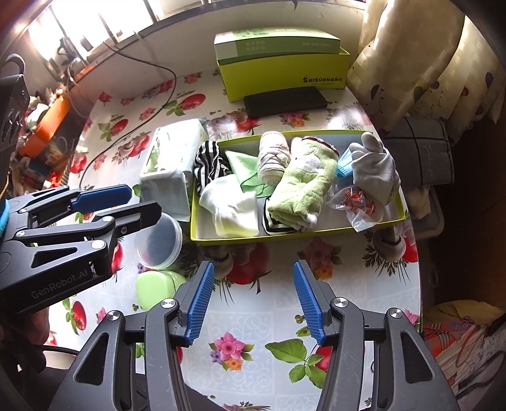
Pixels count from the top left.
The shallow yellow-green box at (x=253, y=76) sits 31.9 centimeters from the camera.
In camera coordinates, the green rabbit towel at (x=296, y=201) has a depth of 19.6 centimeters.
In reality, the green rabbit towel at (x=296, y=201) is 5.4 centimeters wide.
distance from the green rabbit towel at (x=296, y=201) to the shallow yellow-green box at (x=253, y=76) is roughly 29.4 centimeters
